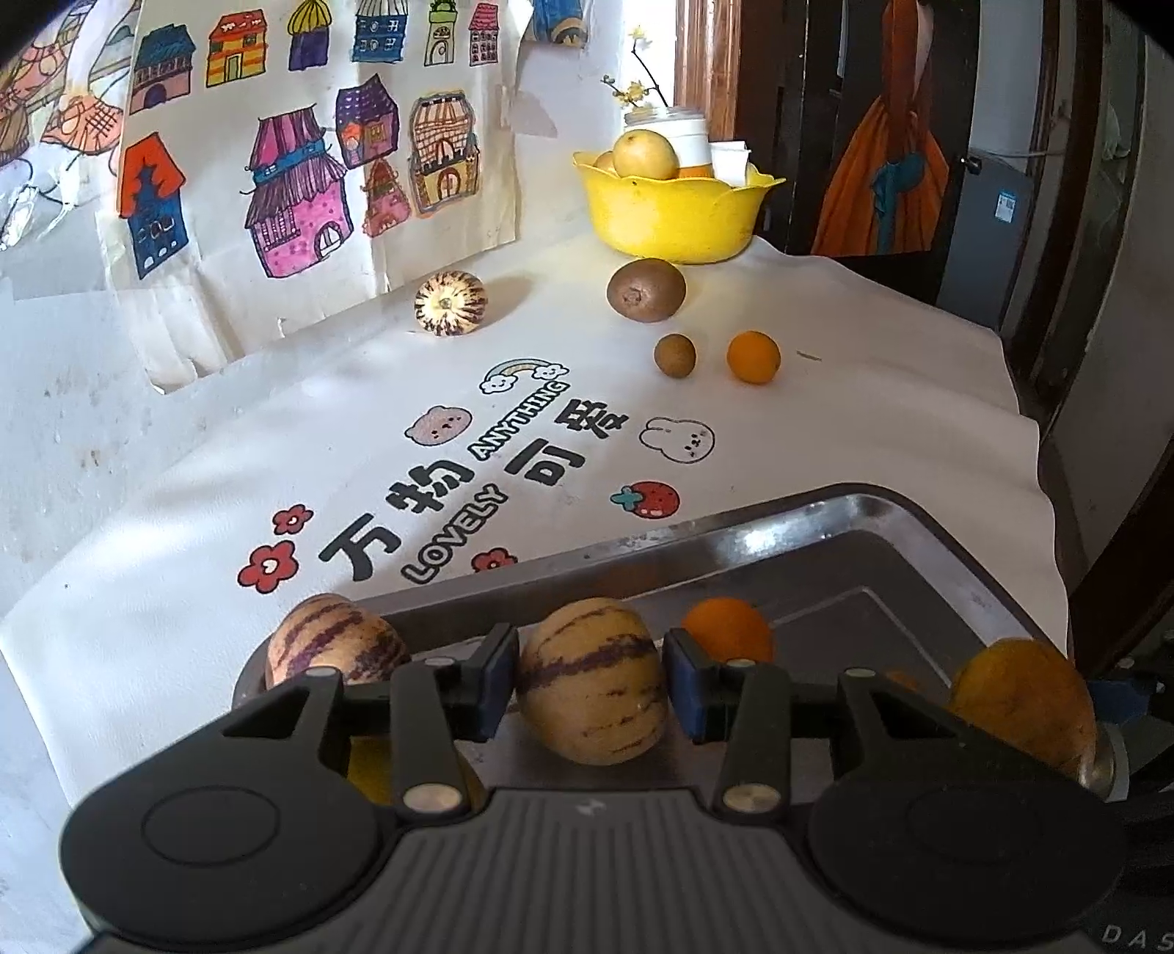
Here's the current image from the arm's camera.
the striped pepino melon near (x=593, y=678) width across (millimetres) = 36
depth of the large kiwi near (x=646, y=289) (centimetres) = 37
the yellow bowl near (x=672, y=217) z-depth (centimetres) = 44
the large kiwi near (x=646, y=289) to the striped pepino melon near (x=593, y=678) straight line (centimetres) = 32
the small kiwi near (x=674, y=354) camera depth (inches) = 13
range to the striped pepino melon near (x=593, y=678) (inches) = 5
